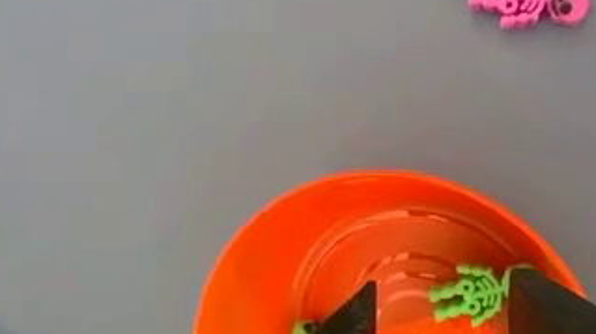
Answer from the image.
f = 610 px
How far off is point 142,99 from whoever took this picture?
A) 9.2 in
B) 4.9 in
A
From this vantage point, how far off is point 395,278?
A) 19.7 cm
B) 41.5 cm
A
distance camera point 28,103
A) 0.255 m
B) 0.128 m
A
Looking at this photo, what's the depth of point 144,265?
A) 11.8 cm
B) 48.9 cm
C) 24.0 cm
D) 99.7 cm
C
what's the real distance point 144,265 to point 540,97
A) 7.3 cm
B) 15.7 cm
B
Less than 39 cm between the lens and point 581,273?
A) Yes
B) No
A
